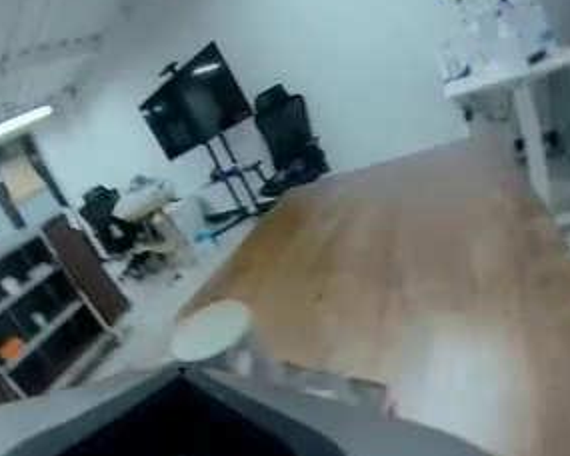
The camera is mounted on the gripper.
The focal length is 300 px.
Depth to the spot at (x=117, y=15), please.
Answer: approx. 113.3 inches
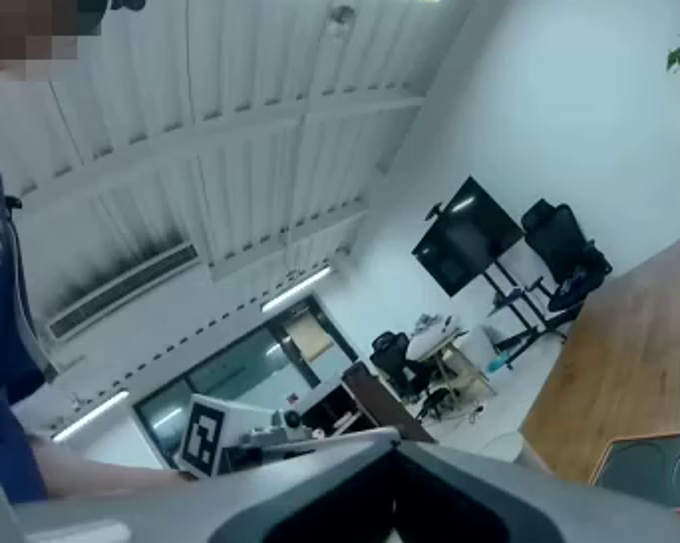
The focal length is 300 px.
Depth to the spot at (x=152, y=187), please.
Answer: approx. 101.5 inches
